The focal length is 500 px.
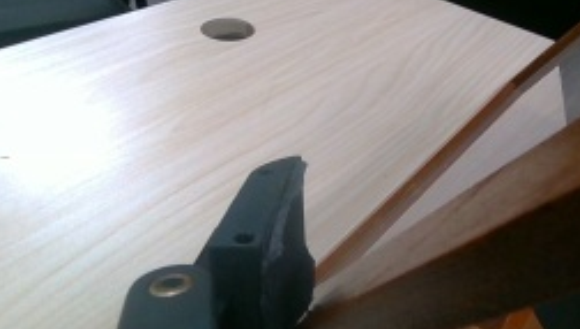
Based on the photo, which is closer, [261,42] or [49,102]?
[49,102]

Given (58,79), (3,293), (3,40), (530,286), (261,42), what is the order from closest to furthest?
(530,286), (3,293), (58,79), (261,42), (3,40)

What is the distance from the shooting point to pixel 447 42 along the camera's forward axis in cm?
49.5

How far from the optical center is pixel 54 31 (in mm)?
1012

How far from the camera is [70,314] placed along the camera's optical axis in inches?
9.73

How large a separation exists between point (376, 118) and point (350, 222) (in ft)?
0.38

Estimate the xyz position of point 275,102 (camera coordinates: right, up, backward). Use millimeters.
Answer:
(-10, 48, -393)

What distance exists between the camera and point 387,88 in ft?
1.37

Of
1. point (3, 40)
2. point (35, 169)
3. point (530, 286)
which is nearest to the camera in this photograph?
point (530, 286)

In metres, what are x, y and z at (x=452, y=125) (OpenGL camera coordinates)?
(0.129, 0.031, -0.382)

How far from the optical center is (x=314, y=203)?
1.009 feet

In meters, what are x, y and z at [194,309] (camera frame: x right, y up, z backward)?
(-0.012, -0.018, -0.064)

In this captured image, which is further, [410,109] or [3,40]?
[3,40]

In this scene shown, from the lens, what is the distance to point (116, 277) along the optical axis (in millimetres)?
264

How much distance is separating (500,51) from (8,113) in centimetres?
43.0

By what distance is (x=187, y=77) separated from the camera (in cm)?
41.6

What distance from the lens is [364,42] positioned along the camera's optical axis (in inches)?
19.02

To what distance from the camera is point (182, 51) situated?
45.0 cm

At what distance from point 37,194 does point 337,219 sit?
0.17 meters

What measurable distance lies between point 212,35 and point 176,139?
0.16 m

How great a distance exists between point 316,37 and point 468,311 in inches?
17.72

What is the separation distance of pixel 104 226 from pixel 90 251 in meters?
0.02

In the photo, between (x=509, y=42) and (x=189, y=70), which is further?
(x=509, y=42)
